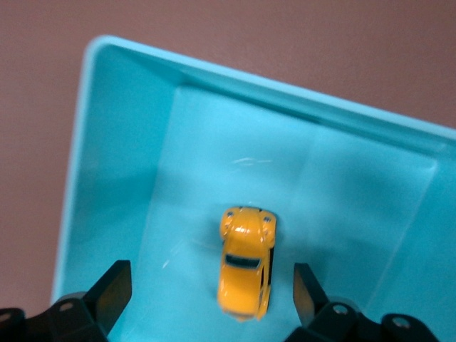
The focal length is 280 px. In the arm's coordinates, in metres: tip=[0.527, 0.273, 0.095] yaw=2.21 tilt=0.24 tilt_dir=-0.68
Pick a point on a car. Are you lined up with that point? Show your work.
Car: at (247, 228)
Spot straight below the gripper: (236, 237)
Offset right in the picture ≈ 0.010 m
Offset up in the picture ≈ 0.008 m
Picture right, in the arm's axes = (cos(yaw), sin(yaw)) = (cos(2.21), sin(2.21)) = (-0.597, 0.803)
Picture up, in the arm's axes = (-sin(yaw), cos(yaw)) = (-0.803, -0.597)
Move = offset right × picture right + offset up × picture up = 0.010 × (-0.597, 0.803) + 0.008 × (-0.803, -0.597) = (-0.012, 0.003) m
Goal = tip + move = (0.527, 0.273) + (-0.012, 0.003) = (0.515, 0.276) m
Length of the move = √((-0.012)² + 0.003²) = 0.012 m
Lined up (within 0.02 m)? 0.012 < 0.02, so yes
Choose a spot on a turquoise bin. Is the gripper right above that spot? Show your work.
Turquoise bin: at (182, 139)
Spot straight below the gripper: (236, 237)
Offset right in the picture ≈ -0.053 m
Offset up in the picture ≈ 0.081 m
Picture right, in the arm's axes = (cos(yaw), sin(yaw)) = (cos(2.21), sin(2.21)) = (-0.597, 0.803)
Picture up, in the arm's axes = (-sin(yaw), cos(yaw)) = (-0.803, -0.597)
Move = offset right × picture right + offset up × picture up = -0.053 × (-0.597, 0.803) + 0.081 × (-0.803, -0.597) = (-0.033, -0.091) m
Goal = tip + move = (0.527, 0.273) + (-0.033, -0.091) = (0.494, 0.182) m
Length of the move = √((-0.033)² + (-0.091)²) = 0.097 m
Lined up (within 0.02 m)? 0.097 ≥ 0.02, so no
